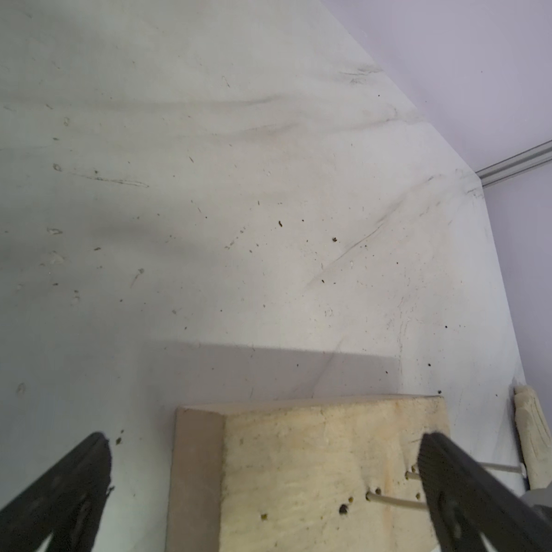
Question: Determine whether the wooden block near (279,467) is within 7.3 centimetres of the end-effector fingertips. Return a boolean.
Answer: true

